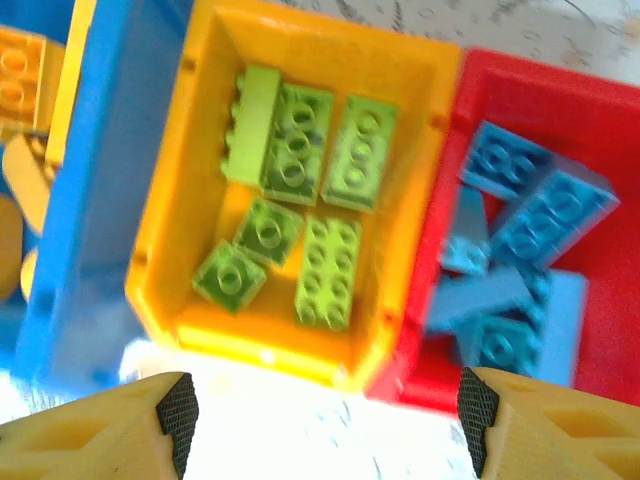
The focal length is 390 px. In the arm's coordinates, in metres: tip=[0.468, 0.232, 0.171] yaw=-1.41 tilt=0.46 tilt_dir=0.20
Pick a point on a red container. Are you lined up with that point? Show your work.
Red container: pixel (578, 115)
Spot straight below the gripper: (329, 306)
Offset right in the picture ≈ 0.122 m
Offset up in the picture ≈ 0.094 m
Picture right, in the arm's axes = (cos(yaw), sin(yaw)) = (cos(-1.41), sin(-1.41)) = (0.160, -0.987)
Picture up, in the arm's axes = (-sin(yaw), cos(yaw)) = (0.987, 0.160)
Move = offset right × picture right + offset up × picture up = 0.122 × (0.160, -0.987) + 0.094 × (0.987, 0.160) = (0.112, -0.105) m
New position = tip + move = (0.468, 0.232) + (0.112, -0.105) = (0.580, 0.127) m
Length of the move = √(0.112² + (-0.105)²) = 0.154 m
Lined up (within 0.02 m)? 0.154 ≥ 0.02, so no
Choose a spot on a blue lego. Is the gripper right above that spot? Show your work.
Blue lego: pixel (505, 160)
Spot straight below the gripper: (329, 306)
Offset right in the picture ≈ 0.100 m
Offset up in the picture ≈ 0.080 m
Picture right, in the arm's axes = (cos(yaw), sin(yaw)) = (cos(-1.41), sin(-1.41)) = (0.160, -0.987)
Picture up, in the arm's axes = (-sin(yaw), cos(yaw)) = (0.987, 0.160)
Move = offset right × picture right + offset up × picture up = 0.100 × (0.160, -0.987) + 0.080 × (0.987, 0.160) = (0.095, -0.086) m
New position = tip + move = (0.468, 0.232) + (0.095, -0.086) = (0.563, 0.146) m
Length of the move = √(0.095² + (-0.086)²) = 0.128 m
Lined up (within 0.02 m)? 0.128 ≥ 0.02, so no
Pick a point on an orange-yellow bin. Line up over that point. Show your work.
Orange-yellow bin: pixel (194, 210)
Spot straight below the gripper: (329, 306)
Offset right in the picture ≈ -0.069 m
Offset up in the picture ≈ 0.054 m
Picture right, in the arm's axes = (cos(yaw), sin(yaw)) = (cos(-1.41), sin(-1.41)) = (0.160, -0.987)
Picture up, in the arm's axes = (-sin(yaw), cos(yaw)) = (0.987, 0.160)
Move = offset right × picture right + offset up × picture up = -0.069 × (0.160, -0.987) + 0.054 × (0.987, 0.160) = (0.042, 0.077) m
New position = tip + move = (0.468, 0.232) + (0.042, 0.077) = (0.510, 0.309) m
Length of the move = √(0.042² + 0.077²) = 0.088 m
Lined up to begin with (within 0.02 m)? 0.088 ≥ 0.02, so no
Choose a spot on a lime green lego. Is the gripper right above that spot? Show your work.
Lime green lego: pixel (356, 170)
Spot straight below the gripper: (329, 306)
Offset right in the picture ≈ 0.018 m
Offset up in the picture ≈ 0.078 m
Picture right, in the arm's axes = (cos(yaw), sin(yaw)) = (cos(-1.41), sin(-1.41)) = (0.160, -0.987)
Picture up, in the arm's axes = (-sin(yaw), cos(yaw)) = (0.987, 0.160)
Move = offset right × picture right + offset up × picture up = 0.018 × (0.160, -0.987) + 0.078 × (0.987, 0.160) = (0.080, -0.005) m
New position = tip + move = (0.468, 0.232) + (0.080, -0.005) = (0.548, 0.227) m
Length of the move = √(0.080² + (-0.005)²) = 0.080 m
Lined up (within 0.02 m)? 0.080 ≥ 0.02, so no
